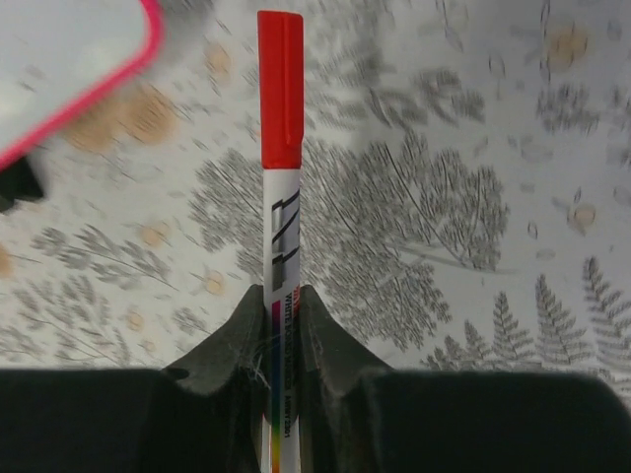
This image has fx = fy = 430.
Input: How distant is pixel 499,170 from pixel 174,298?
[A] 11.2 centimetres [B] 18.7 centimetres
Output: B
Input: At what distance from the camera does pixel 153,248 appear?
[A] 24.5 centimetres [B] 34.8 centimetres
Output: A
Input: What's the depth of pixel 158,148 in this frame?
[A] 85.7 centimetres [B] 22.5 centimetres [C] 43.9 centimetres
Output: B
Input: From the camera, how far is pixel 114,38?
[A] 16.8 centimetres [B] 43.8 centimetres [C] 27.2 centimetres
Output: A
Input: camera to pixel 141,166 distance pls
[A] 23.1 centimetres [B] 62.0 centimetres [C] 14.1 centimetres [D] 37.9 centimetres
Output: A
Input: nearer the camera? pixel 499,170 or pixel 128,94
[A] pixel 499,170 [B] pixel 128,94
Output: A
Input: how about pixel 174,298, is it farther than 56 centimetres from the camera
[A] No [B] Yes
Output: A
